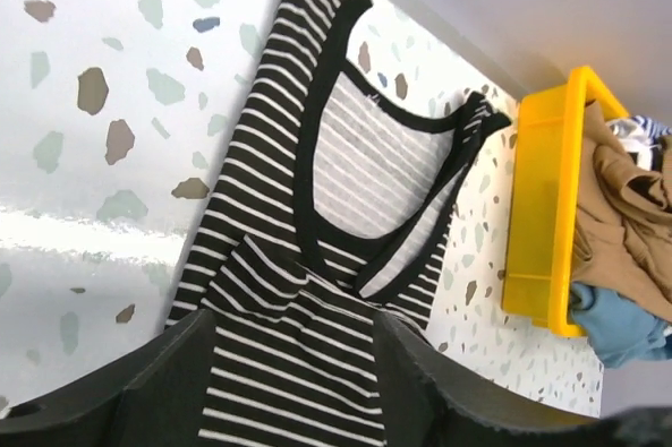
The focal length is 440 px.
Prompt: Using clock directions with 12 straight ahead, is the tan cloth located at <605, 238> nearer 3 o'clock or 9 o'clock for someone in front of the camera facing it?
Response: 9 o'clock

Prompt: Hit the yellow tray located at <550, 113> sideways toward the nearest side edge of the frame. Which way is that, right or left?
Response: right

Prompt: To set a cup down as far from the tan cloth located at <605, 238> as possible, which side of the image should it go on, right or left?
Response: left

